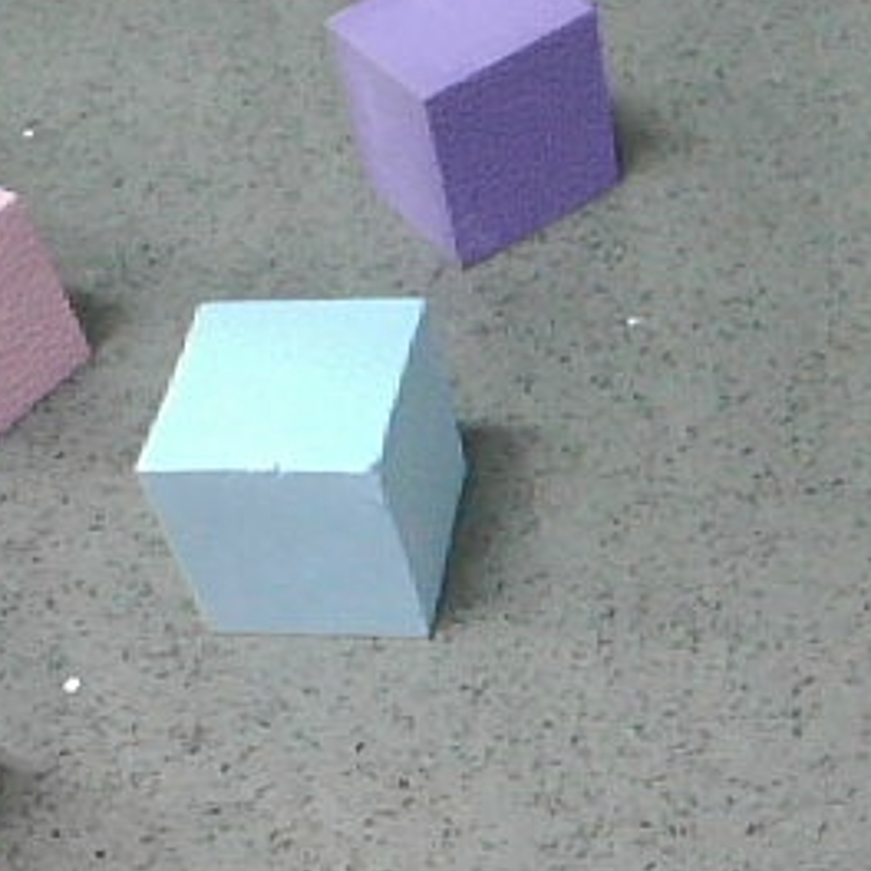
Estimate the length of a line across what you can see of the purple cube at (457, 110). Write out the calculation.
Actual span ≈ 8.1 cm
Edges: (365, 157), (598, 40)
Span in pixels = sqrt((598 - 365)^2 + (157 - 40)^2) = 261 px
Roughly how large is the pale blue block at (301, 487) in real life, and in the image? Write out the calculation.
Actual span ≈ 8.2 cm
Edges: (301, 301), (301, 631)
Span in pixels = 631 - 301 = 330 px
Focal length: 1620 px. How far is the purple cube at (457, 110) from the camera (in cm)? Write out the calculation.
Distance = focal length * actual span / span in pixels = 1620 * 8.1 / 261 = 50.3 cm
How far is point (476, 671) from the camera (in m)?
0.40
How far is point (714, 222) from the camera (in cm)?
49.2
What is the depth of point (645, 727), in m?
0.38
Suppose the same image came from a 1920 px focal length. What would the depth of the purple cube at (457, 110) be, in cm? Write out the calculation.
Distance = focal length * actual span / span in pixels = 1920 * 8.1 / 261 = 59.6 cm
